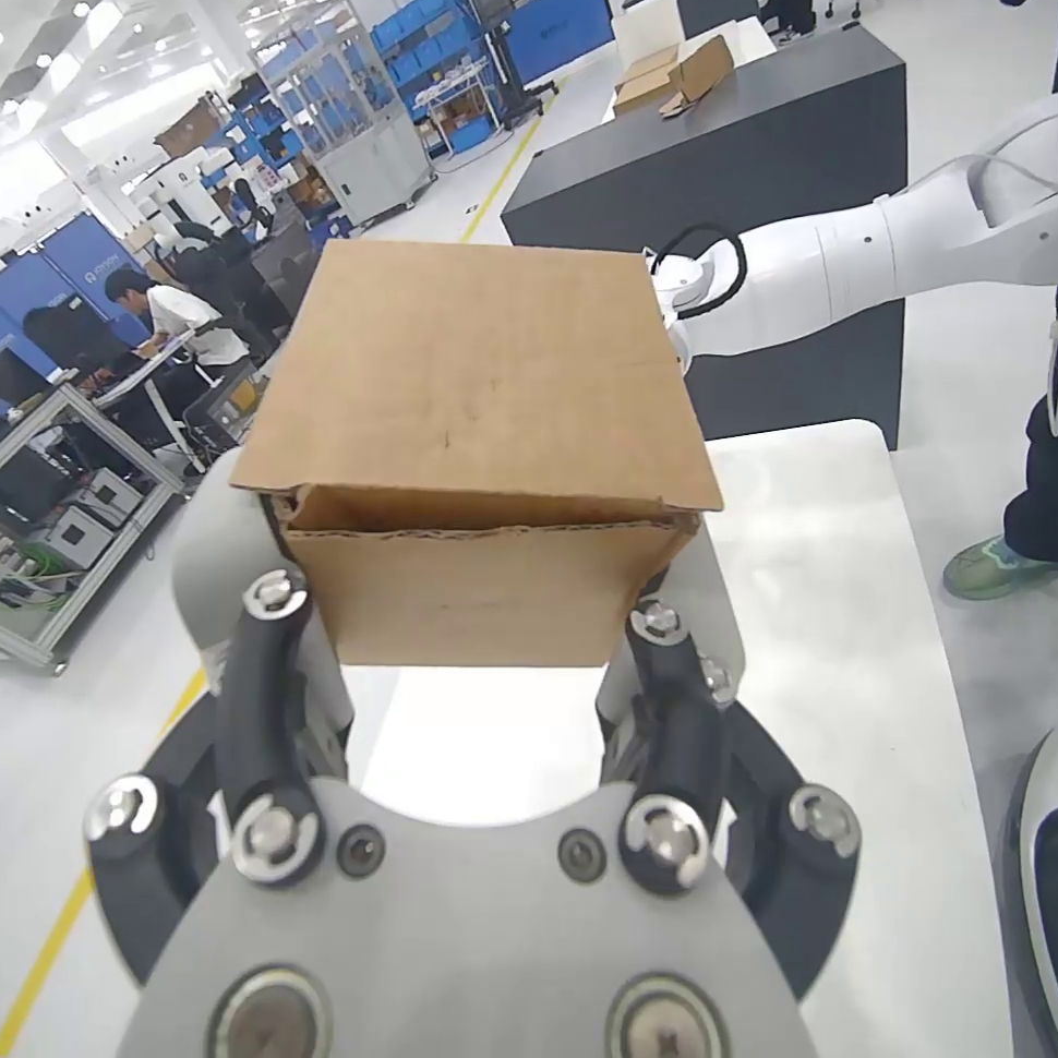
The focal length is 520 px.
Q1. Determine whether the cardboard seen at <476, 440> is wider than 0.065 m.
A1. yes

